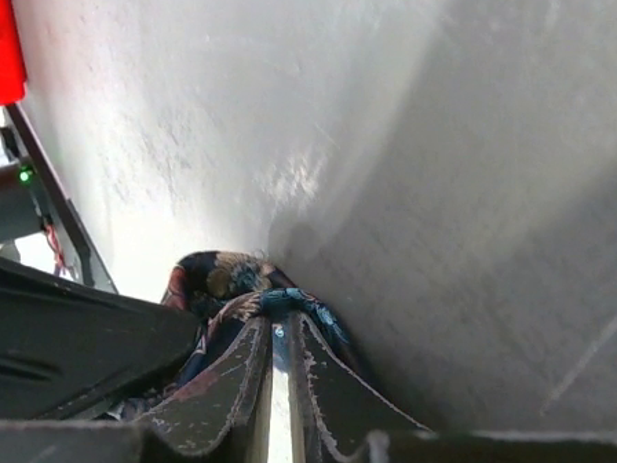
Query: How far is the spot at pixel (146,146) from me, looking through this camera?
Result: About 8.6 inches.
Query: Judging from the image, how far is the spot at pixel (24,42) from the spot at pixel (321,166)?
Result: About 12.7 inches.
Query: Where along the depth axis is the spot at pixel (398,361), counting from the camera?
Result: About 4.8 inches.
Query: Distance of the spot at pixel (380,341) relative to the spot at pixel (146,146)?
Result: About 5.4 inches.
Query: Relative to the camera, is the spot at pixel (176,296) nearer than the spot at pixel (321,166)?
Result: No.
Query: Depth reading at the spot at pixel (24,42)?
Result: About 14.0 inches.
